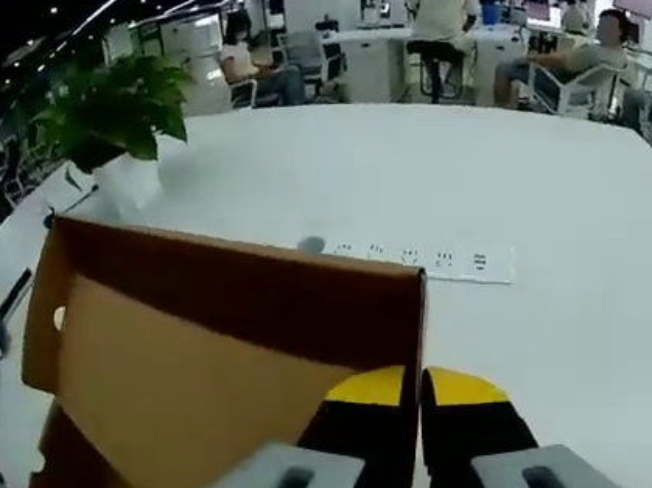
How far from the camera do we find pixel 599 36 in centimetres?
119.0

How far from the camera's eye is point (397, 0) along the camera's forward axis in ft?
13.661

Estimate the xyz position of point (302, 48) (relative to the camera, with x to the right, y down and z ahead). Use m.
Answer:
(-0.314, -1.831, 2.741)

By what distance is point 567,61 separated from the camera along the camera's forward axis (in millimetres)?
1431

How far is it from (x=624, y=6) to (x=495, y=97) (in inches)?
66.36

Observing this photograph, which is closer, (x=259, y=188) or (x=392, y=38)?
(x=259, y=188)

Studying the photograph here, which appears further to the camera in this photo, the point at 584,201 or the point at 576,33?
the point at 576,33

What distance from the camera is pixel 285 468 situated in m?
0.060

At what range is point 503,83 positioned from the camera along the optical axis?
6.683ft

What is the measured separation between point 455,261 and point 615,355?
21.3 cm

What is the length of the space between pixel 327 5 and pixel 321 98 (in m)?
2.610

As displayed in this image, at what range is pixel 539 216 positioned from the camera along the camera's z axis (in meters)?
0.385

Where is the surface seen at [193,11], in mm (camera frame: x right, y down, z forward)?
(-2846, -4230, 4755)

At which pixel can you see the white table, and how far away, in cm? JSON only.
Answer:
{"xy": [581, 247], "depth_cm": 32.5}

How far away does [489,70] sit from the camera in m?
2.203

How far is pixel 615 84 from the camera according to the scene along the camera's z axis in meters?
1.960

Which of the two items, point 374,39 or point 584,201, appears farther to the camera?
point 374,39

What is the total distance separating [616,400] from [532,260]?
198 mm
